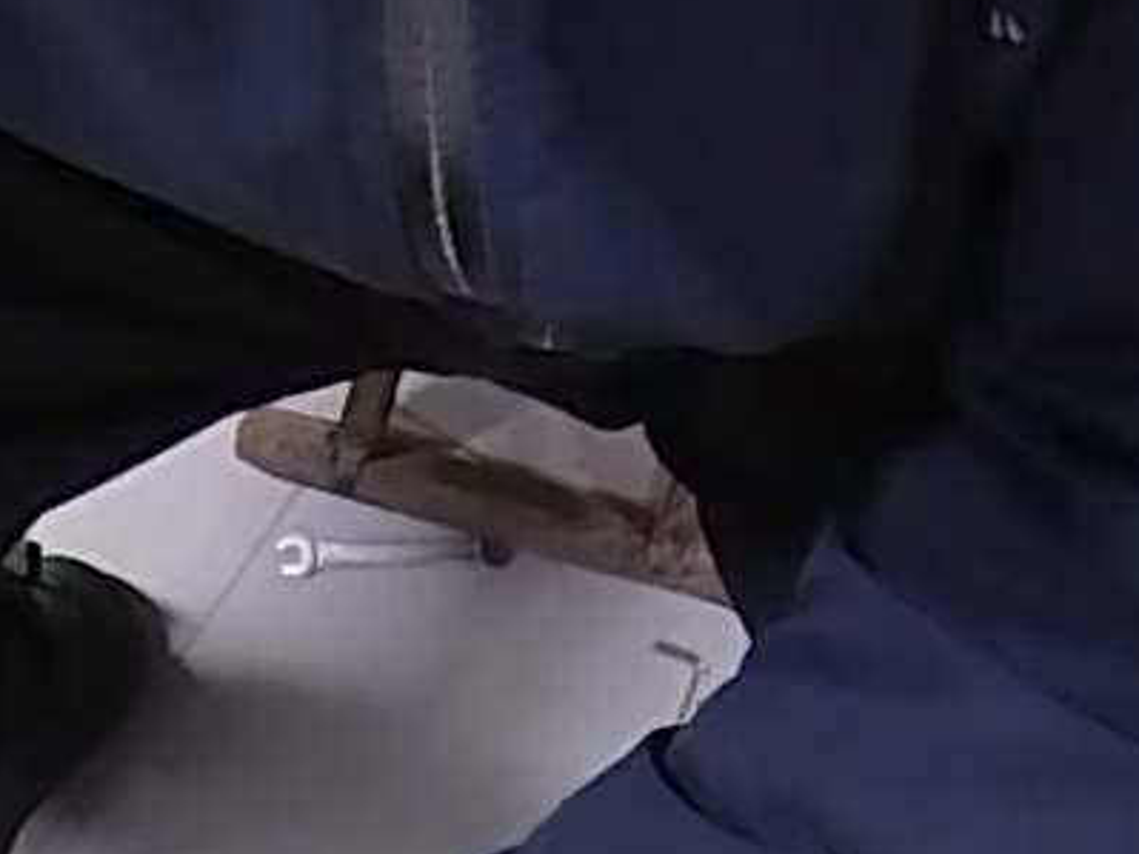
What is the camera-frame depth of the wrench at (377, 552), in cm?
94.3
